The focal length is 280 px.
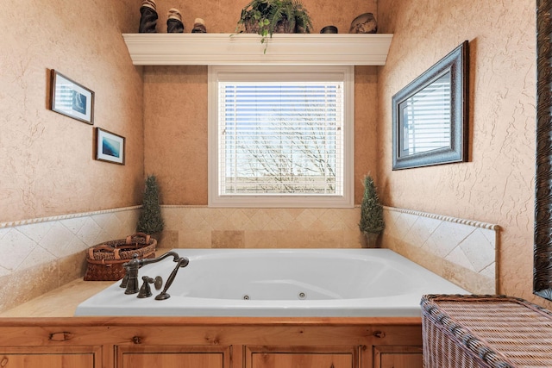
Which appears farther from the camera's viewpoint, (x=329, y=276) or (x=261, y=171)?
(x=261, y=171)

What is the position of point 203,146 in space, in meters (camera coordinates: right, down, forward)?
(-0.63, -0.32, 2.45)

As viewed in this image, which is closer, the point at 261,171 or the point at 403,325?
the point at 403,325

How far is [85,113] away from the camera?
172 centimetres

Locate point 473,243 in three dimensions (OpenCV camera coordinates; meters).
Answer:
(0.90, 0.27, 1.28)

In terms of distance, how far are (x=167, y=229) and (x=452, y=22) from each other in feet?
7.93

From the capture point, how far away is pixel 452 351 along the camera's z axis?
32.3 inches

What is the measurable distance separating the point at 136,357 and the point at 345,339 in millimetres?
827

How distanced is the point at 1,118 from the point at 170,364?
4.07 feet

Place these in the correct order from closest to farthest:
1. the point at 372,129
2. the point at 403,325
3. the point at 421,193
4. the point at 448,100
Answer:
the point at 403,325, the point at 448,100, the point at 421,193, the point at 372,129

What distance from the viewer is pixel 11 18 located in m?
1.23

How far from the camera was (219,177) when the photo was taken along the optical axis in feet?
8.04

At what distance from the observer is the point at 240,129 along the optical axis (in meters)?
2.46

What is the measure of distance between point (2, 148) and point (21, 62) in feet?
1.35

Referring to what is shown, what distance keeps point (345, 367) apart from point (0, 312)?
1439mm

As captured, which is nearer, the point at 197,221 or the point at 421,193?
the point at 421,193

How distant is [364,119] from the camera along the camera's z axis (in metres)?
2.45

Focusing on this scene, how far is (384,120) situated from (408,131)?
0.46m

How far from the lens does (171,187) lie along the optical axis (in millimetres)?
2457

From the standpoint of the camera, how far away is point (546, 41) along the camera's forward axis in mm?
919

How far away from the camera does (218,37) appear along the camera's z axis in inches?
88.0

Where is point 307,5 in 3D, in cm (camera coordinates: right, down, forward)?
(27, -155, 245)

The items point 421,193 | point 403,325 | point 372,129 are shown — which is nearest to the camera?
point 403,325
